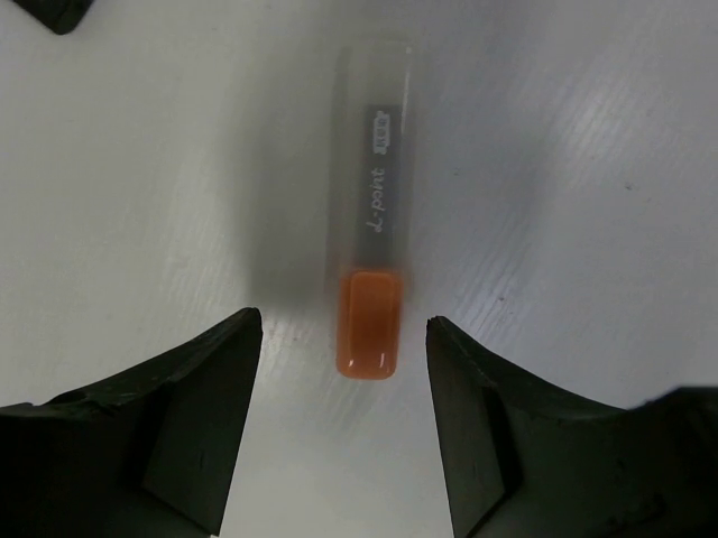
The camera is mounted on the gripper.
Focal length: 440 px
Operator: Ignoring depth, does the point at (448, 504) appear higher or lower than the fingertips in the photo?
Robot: lower
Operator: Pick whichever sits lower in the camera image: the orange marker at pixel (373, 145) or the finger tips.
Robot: the finger tips
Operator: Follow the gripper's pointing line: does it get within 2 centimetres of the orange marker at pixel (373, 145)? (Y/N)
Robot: N
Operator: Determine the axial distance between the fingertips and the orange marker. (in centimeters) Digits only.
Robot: 4.8
